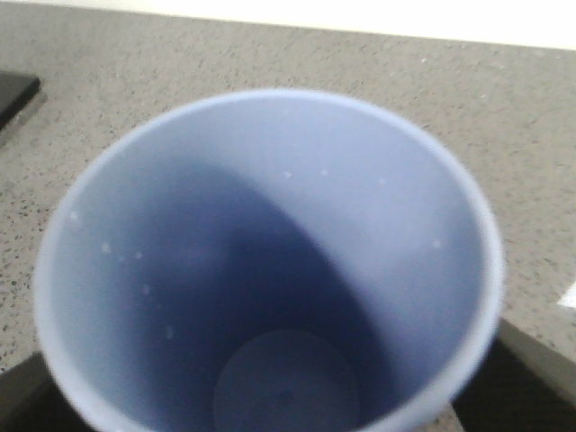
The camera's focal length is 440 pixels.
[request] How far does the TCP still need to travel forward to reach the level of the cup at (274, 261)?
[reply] ~2 centimeters
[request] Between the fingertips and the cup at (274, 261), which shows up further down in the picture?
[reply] the fingertips
